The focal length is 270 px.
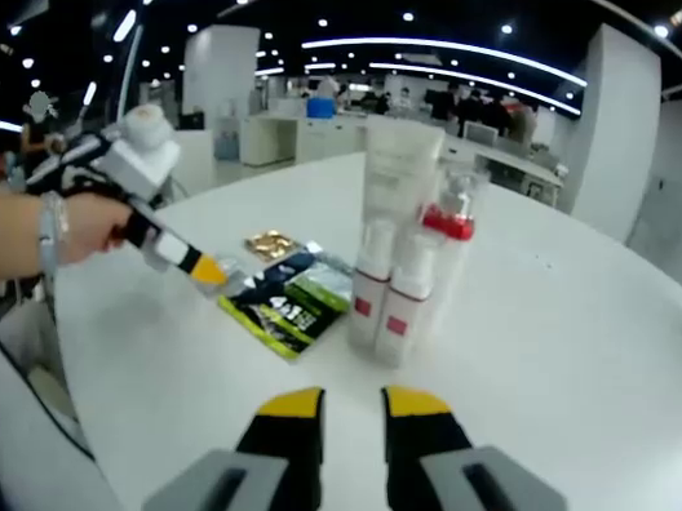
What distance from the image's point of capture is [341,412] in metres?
0.179

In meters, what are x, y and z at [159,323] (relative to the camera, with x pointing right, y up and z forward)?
(-0.195, -0.069, 0.234)

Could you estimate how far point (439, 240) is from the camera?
6.64 inches

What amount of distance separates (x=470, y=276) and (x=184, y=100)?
5102 millimetres

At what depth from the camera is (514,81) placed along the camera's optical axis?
3.146m

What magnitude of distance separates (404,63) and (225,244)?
16.967ft

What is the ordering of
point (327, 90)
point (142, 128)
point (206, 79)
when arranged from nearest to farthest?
1. point (142, 128)
2. point (206, 79)
3. point (327, 90)

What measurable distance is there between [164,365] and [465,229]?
0.274 meters

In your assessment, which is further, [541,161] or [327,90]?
[327,90]

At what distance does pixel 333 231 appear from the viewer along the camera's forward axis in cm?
42.8

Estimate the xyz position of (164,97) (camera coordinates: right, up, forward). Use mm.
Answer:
(-3166, 2846, 3421)

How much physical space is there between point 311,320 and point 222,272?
0.109 metres

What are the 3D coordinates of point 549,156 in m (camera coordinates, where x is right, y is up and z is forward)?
(2.798, 1.398, 2.673)

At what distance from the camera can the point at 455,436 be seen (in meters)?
0.066

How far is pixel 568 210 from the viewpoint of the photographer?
1.844 m

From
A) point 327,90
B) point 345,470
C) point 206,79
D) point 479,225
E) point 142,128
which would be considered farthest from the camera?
point 327,90

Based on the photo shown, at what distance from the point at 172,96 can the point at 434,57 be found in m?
4.686

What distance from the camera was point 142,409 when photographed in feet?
0.493

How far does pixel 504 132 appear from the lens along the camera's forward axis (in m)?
3.049

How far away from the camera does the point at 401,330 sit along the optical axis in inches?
7.52

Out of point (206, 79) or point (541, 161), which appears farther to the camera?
point (206, 79)

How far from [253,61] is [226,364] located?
17.118 feet
